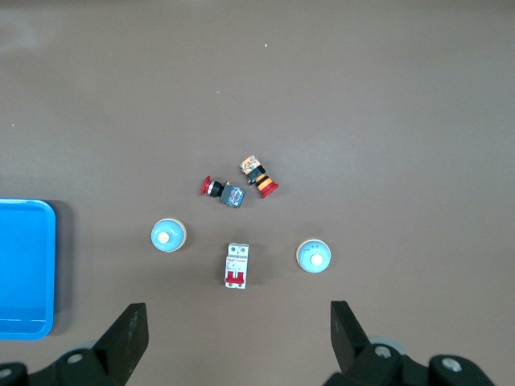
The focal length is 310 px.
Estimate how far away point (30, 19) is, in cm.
59.7
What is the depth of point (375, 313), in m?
0.601
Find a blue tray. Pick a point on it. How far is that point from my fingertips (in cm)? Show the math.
Where the fingertips would meet: pixel (238, 307), depth: about 16.4 cm
Blue tray: pixel (27, 220), depth: about 59.8 cm
Ahead = object depth - fingertip depth = 59.8 - 16.4 = 43.4 cm
Right of the fingertips: about -43.8 cm
Down from the fingertips: about -0.8 cm
Total distance = sqrt(ahead^2 + right^2 + down^2) = sqrt(43.4^2 + (-43.8)^2 + (-0.8)^2) = 61.7 cm
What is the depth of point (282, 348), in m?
0.604
